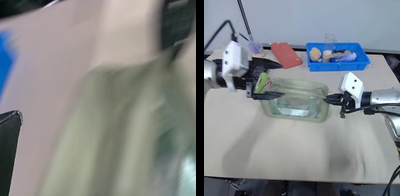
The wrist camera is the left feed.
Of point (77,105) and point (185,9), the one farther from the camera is point (77,105).
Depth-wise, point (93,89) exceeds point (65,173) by 1.7 inches.
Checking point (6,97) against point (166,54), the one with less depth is point (166,54).
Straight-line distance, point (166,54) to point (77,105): 2.9 inches.
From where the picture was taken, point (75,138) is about 8.3 inches away.
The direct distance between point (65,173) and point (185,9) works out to 5.2 inches.
